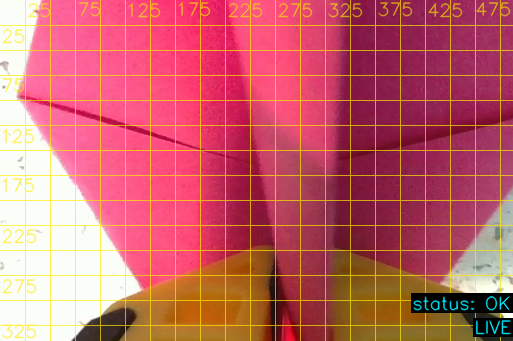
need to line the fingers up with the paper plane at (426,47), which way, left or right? right
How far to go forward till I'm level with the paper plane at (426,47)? about 0.8 centimeters
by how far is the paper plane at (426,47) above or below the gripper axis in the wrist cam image up by 4.9 centimeters
